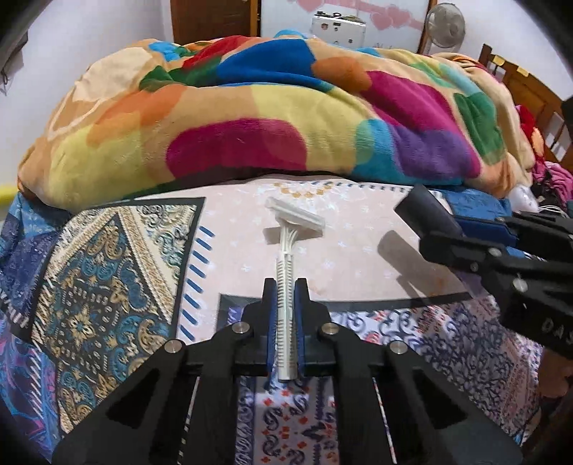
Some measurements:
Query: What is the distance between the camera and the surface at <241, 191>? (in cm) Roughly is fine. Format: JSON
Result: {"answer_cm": 17}
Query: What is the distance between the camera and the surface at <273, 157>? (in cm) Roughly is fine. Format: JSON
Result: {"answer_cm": 20}
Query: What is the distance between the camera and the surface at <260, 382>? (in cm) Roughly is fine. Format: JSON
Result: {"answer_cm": 10}
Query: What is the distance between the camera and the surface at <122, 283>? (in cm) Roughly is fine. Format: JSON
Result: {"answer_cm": 12}
